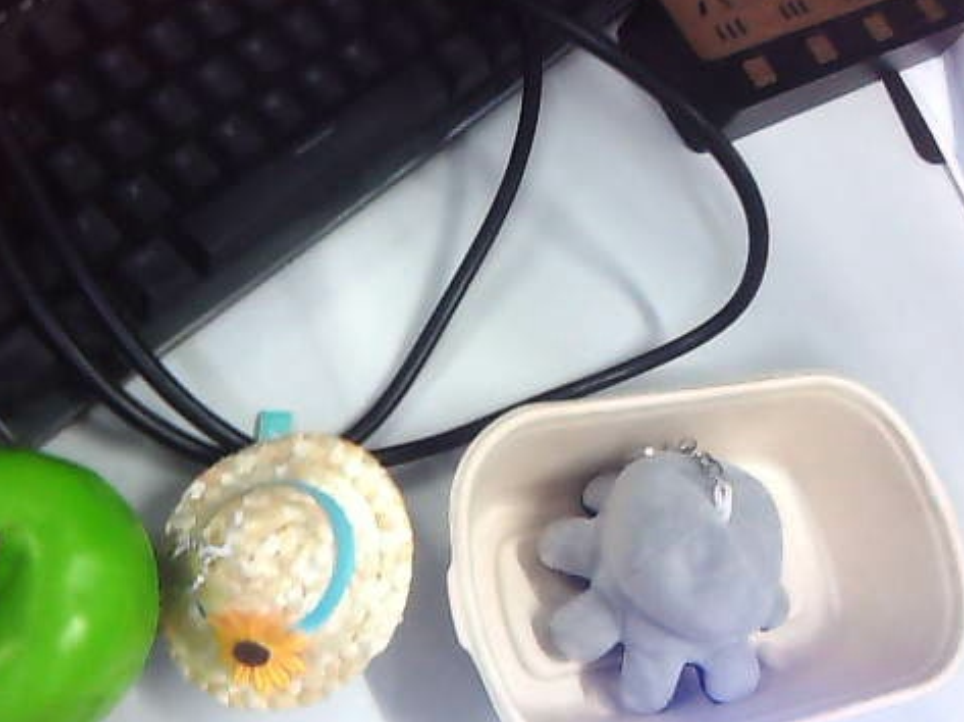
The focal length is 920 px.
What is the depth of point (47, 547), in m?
0.212
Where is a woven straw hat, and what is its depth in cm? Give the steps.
Pixel: (288, 565)
Edges: (170, 561), (412, 561)
Size in the image = 412 - 170 = 242 px
True size ≈ 6.5 cm
Depth = focal length * true size / size in the image = 920 * 6.5 / 242 = 24.7 cm
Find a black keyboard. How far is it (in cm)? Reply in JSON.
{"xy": [190, 94], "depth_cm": 30.1}
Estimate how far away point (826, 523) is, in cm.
35.9
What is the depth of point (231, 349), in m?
0.315
